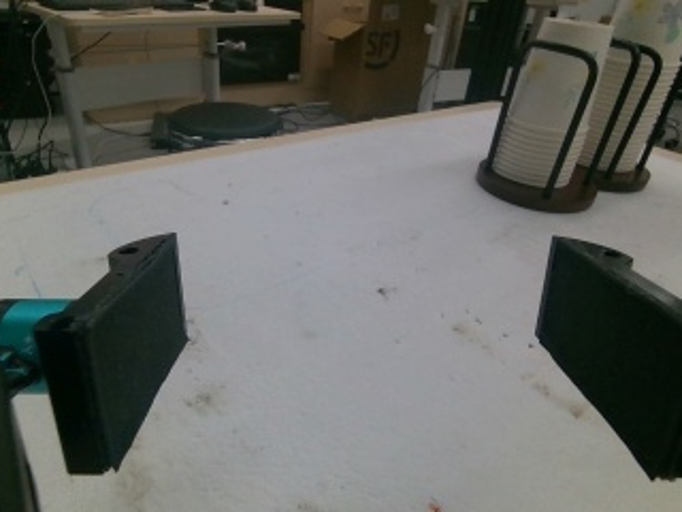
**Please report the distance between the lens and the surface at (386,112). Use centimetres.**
282.5 centimetres

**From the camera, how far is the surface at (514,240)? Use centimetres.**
35.9 centimetres

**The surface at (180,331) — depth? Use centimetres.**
9.8 centimetres

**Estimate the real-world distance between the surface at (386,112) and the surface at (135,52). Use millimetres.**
1451 millimetres

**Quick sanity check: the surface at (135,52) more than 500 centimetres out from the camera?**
nope

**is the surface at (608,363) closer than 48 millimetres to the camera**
nope

